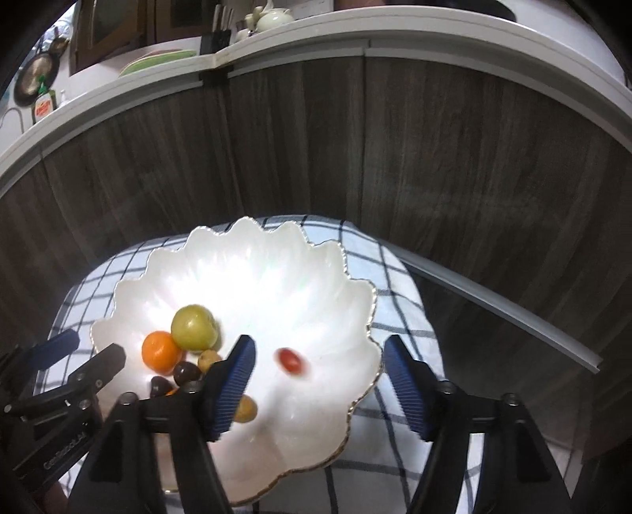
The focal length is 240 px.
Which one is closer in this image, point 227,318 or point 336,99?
point 227,318

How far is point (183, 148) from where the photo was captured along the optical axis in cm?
44.8

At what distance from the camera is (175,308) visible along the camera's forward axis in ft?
0.848

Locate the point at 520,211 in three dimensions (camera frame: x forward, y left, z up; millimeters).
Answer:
(229, -263, 79)

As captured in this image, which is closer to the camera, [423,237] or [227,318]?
[227,318]

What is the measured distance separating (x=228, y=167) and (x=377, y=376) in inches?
24.49

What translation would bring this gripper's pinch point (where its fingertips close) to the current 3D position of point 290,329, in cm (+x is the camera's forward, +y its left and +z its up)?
(11.3, 3.0, -2.1)

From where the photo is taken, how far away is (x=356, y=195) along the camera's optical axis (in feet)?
1.320

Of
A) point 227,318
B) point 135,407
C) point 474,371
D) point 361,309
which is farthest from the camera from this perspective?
point 474,371

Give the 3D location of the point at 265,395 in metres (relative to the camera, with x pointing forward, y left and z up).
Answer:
(0.191, 0.047, -0.108)

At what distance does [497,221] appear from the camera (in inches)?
10.34

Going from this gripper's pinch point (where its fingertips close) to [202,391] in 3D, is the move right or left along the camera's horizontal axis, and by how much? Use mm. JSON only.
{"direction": "left", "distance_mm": 43}

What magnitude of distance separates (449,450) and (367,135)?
0.375 meters

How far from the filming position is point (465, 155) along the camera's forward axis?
0.801 feet

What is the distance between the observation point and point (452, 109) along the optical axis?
21.7 cm

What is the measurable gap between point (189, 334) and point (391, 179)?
0.337m

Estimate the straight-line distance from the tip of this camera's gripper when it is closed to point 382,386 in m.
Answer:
0.103

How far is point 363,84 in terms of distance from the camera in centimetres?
26.5

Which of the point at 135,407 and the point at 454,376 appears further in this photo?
the point at 454,376

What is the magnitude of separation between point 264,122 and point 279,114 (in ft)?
0.161

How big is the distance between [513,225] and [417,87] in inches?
8.72

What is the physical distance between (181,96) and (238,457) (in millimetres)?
631

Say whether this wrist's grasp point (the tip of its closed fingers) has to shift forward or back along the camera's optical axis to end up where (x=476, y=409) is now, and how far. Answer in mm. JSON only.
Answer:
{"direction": "back", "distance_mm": 69}

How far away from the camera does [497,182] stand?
233mm

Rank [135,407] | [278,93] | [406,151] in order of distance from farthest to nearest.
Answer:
[278,93] > [406,151] > [135,407]

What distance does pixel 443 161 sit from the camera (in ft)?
0.885

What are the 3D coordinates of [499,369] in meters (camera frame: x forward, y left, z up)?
(0.374, -0.379, -0.203)
